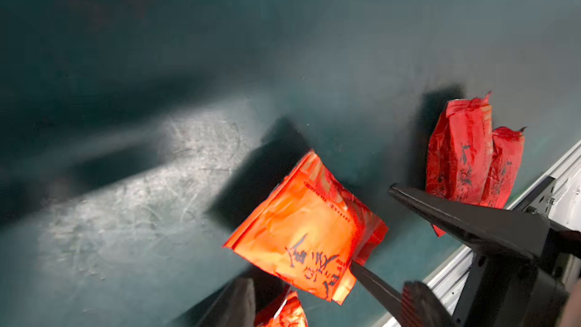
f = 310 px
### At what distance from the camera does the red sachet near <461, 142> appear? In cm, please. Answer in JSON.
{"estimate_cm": 21.5}

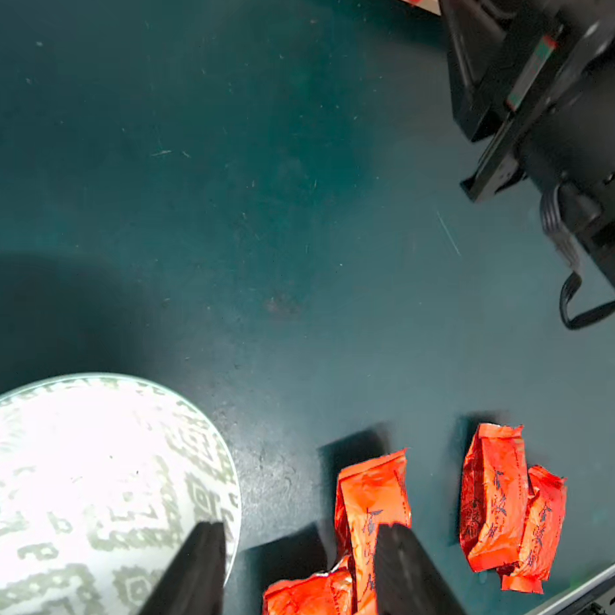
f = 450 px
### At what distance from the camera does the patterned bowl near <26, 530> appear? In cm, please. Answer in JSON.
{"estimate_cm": 17.7}

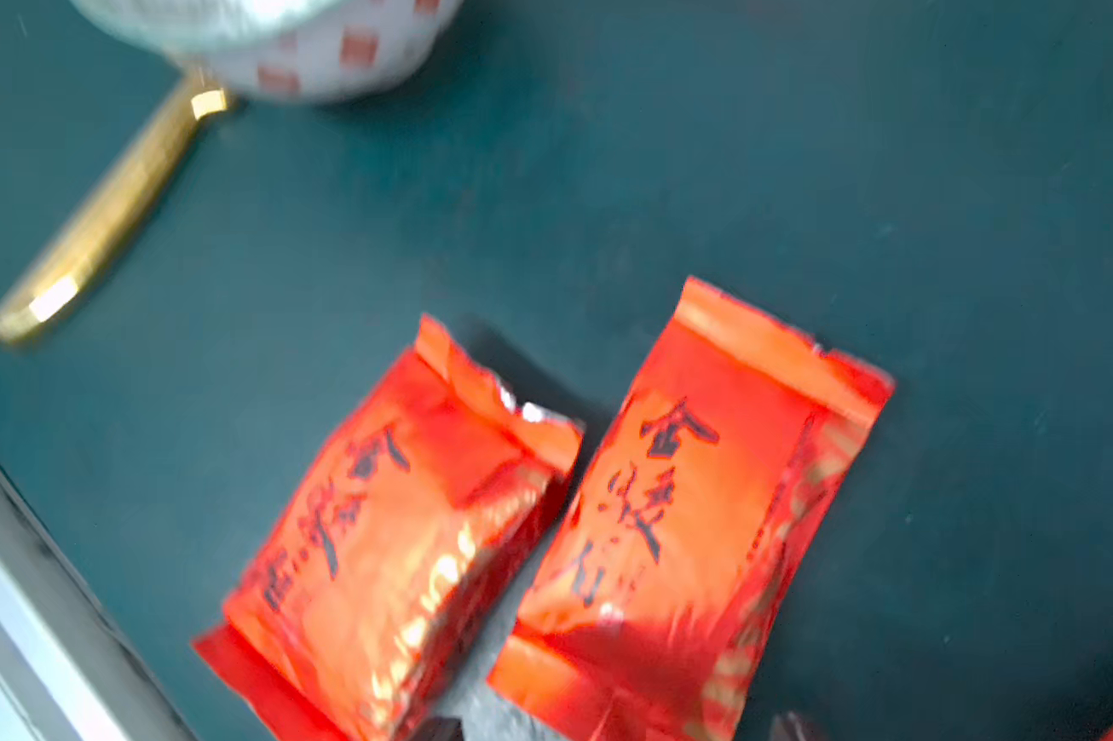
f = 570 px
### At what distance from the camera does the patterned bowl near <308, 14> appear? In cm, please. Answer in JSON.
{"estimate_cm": 13.2}

